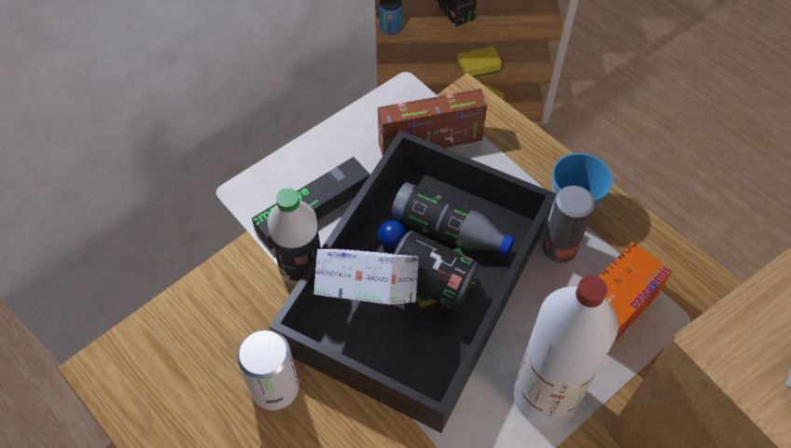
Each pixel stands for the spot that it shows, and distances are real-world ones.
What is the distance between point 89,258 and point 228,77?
407 mm

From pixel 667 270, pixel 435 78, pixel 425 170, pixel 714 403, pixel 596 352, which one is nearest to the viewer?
pixel 714 403

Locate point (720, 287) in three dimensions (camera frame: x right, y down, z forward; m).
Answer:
(0.481, 0.095, 1.188)

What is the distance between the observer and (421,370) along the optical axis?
1114 mm

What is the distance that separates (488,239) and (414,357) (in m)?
0.205

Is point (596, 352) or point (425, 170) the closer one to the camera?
point (596, 352)

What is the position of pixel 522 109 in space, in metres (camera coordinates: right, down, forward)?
(0.398, -0.358, 2.511)

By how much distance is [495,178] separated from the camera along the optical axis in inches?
47.71

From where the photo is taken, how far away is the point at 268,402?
1.057m

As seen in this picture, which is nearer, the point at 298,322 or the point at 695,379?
the point at 695,379

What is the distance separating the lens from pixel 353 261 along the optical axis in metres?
1.049

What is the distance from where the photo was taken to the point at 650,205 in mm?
2329

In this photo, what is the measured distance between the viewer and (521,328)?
115.1 cm

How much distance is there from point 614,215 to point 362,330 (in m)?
0.438

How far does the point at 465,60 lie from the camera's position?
2.342 m

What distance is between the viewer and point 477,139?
1329 mm

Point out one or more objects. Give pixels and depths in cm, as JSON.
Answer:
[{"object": "can", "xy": [268, 369], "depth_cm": 98.8}]

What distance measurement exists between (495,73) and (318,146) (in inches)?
45.64
